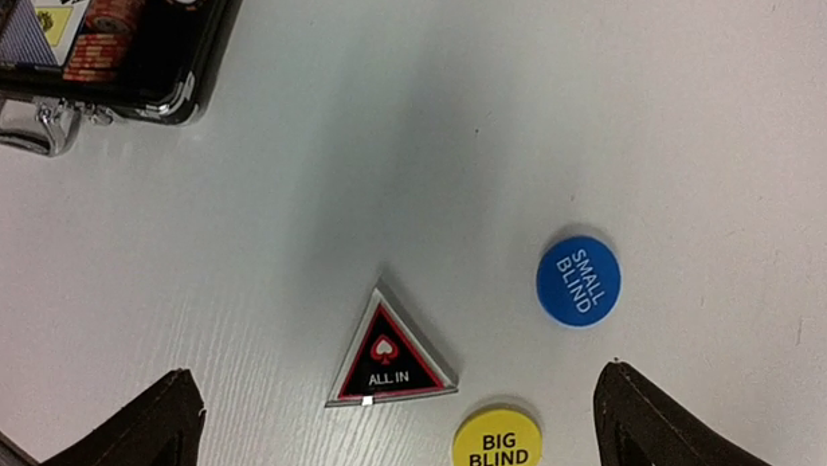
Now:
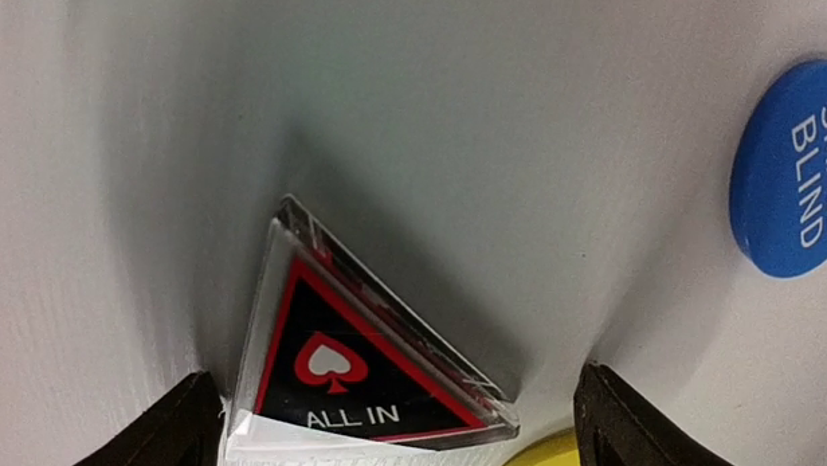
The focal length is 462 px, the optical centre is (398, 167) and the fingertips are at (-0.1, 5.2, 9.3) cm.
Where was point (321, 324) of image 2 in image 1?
[384, 331]
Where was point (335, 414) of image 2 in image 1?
[382, 375]
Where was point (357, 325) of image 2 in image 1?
[397, 332]
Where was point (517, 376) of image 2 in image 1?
[459, 369]
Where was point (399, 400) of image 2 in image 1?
[409, 369]
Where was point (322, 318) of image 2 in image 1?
[385, 329]
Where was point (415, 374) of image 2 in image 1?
[417, 356]
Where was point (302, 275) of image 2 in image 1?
[381, 310]
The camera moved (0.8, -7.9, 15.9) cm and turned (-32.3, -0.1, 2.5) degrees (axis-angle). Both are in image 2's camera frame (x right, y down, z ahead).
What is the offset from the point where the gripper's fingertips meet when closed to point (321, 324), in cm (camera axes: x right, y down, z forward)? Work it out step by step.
Match in image 1: (384, 331)
Lens distortion: small
With the camera's turn undone = (384, 331) rotated by (32.3, 0.1, -2.5) degrees = (387, 63)
Parallax in y = 63 − 324 = -261 px
Pixels from centre = 63 − 167 = -104 px
Depth = (focal length × move down − pixels from centre × move ahead) ÷ parallax = (462 × (-7.9) − (-104) × 15.9) ÷ (-261) = (-3649.8 − (-1653.6)) ÷ (-261) = -1996.2 ÷ (-261) = 7.6 cm
Right of the camera = (x − centre x) × depth ÷ focal length = (321 − 398) × 7.6 ÷ 462 = -1.3 cm
Down from the camera = (y − centre y) × depth ÷ focal length = (324 − 167) × 7.6 ÷ 462 = 2.6 cm
Offset = (right, down, depth) − fingertips = (-1.3, 2.6, 7.6) − (-0.1, 5.2, 9.3) = (-1.2, -2.6, -1.7) cm
Between the fingers? no
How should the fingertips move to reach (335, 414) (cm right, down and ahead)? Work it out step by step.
Match in image 1: (382, 375)
Lens distortion: large, but it mostly cancels out here
With the camera's turn undone = (382, 375) rotated by (32.3, 0.1, -2.5) degrees = (387, 102)
Parallax in y = 102 − 414 = -312 px
Pixels from centre = 102 − 167 = -65 px
Depth = (focal length × move down − pixels from centre × move ahead) ÷ parallax = (462 × (-7.9) − (-65) × 15.9) ÷ (-312) = (-3649.8 − (-1033.5)) ÷ (-312) = -2616.3 ÷ (-312) = 8.4 cm
Right of the camera ≈ -1.3 cm
Down from the camera ≈ 5.0 cm
Offset = (right, down, depth) − fingertips = (-1.3, 5.0, 8.4) − (-0.1, 5.2, 9.3) = (-1.2, -0.2, -0.9) cm
Between the fingers? yes
